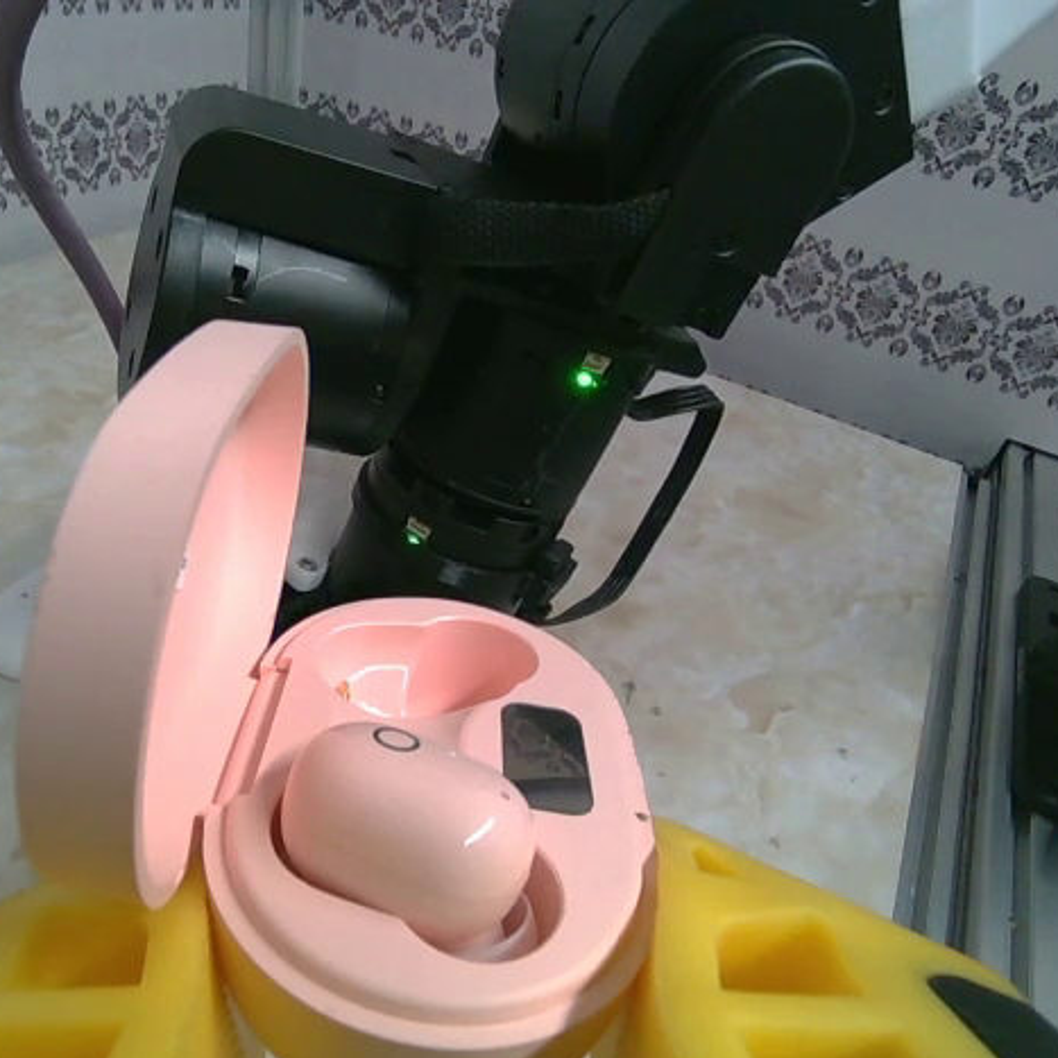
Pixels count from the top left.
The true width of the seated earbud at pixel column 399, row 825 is 1.4 cm.
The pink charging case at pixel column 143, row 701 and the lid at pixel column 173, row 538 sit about 1.0 cm from each other.
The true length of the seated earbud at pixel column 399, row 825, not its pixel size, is 2.1 cm.
